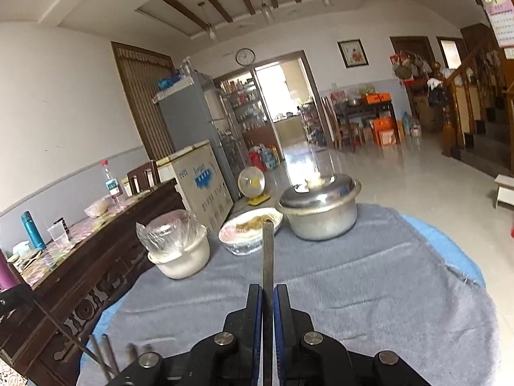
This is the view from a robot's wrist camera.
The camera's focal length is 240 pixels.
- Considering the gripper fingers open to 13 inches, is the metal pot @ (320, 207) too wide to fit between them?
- no
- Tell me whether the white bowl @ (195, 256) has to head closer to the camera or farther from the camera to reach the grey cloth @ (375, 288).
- closer
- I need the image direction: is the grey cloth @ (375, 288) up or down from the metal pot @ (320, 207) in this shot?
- down
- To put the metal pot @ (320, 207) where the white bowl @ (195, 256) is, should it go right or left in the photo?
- left
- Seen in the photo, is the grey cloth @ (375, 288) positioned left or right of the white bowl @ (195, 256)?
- right
